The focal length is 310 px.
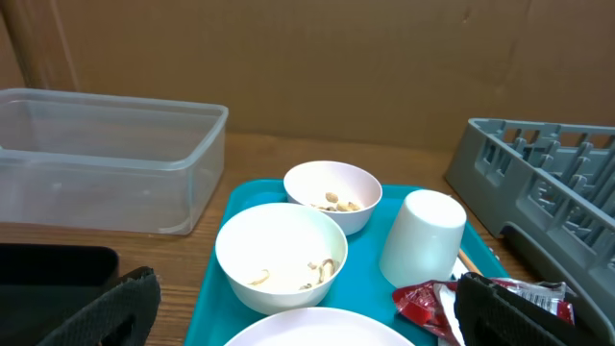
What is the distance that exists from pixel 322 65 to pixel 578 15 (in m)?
0.43

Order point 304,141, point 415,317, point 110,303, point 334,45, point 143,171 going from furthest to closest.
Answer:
point 304,141 → point 334,45 → point 143,171 → point 415,317 → point 110,303

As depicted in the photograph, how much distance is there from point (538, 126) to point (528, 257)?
0.24 metres

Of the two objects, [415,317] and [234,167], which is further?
[234,167]

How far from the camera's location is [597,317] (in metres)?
0.27

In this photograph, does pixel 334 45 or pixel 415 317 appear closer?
pixel 415 317

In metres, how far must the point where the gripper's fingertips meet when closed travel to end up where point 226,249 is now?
0.20

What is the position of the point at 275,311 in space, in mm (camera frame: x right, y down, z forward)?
(-26, 110, 248)

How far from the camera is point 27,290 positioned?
272 millimetres

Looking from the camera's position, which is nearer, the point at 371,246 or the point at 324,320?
the point at 324,320

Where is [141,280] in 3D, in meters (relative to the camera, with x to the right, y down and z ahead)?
(-0.046, 0.029, 0.086)

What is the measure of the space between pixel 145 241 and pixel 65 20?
442mm

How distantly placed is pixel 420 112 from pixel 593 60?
306mm

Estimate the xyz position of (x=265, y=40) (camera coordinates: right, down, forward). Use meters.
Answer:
(-0.073, -0.228, 0.532)

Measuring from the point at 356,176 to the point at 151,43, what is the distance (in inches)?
16.71

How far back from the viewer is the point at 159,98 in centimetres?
58.2

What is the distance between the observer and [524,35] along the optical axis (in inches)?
20.71

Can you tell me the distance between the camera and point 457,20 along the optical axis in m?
0.52

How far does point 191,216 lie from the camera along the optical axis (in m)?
0.35

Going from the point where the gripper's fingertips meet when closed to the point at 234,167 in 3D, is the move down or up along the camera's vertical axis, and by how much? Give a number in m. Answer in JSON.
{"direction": "up", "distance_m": 0.044}

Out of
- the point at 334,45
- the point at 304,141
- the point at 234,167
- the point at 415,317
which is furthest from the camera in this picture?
the point at 304,141

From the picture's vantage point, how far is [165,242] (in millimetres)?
342

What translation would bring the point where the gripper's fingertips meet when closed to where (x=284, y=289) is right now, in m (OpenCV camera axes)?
(-0.021, 0.073, 0.193)

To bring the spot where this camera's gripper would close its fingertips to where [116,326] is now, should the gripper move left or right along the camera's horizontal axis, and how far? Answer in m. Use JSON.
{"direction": "left", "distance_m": 0.046}

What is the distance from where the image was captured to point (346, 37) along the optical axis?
20.84 inches

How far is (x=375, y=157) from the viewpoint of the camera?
575 millimetres

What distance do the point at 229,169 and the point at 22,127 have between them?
0.953 ft
